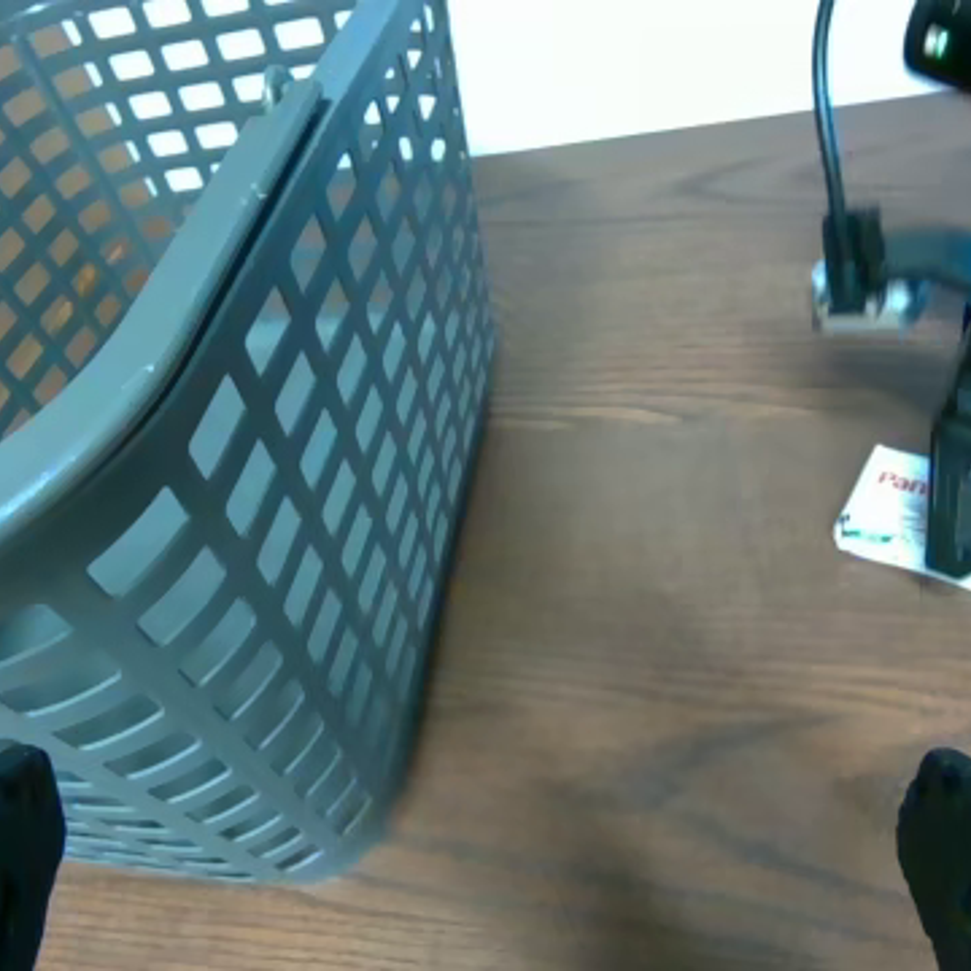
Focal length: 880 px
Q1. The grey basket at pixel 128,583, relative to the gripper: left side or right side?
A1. Left

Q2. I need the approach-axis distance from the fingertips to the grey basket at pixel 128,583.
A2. Around 103 mm

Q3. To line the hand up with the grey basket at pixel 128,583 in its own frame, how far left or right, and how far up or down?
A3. 81 mm to the left and 39 mm down

